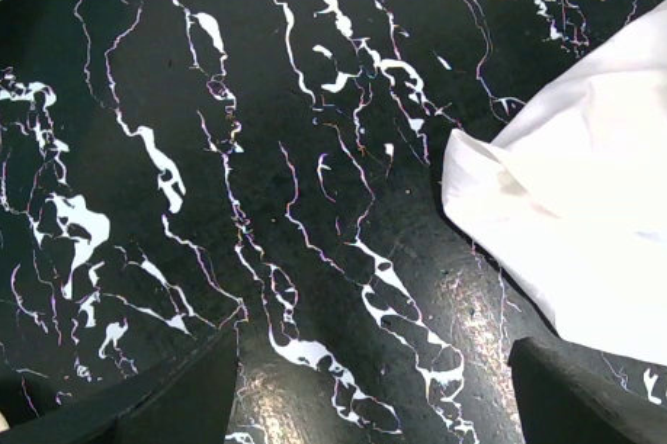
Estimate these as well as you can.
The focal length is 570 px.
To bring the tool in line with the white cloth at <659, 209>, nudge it right.
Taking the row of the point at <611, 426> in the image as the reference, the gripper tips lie above it.
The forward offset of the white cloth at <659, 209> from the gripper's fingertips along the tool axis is 15.4 centimeters.
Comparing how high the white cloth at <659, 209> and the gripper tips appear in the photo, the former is higher.
